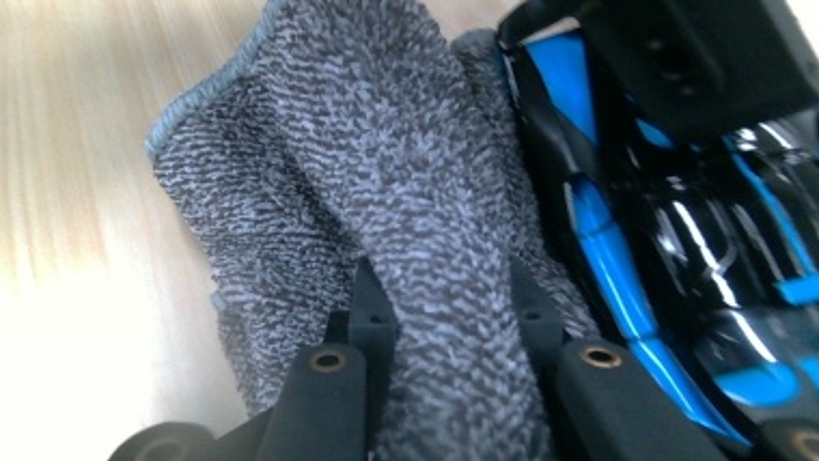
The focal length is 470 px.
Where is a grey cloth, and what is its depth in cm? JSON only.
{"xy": [369, 184], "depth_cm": 8.6}
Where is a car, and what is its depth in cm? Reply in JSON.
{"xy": [690, 268], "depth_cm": 9.6}
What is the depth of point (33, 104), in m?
0.170
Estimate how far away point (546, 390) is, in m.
0.072
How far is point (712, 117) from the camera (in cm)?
8.9
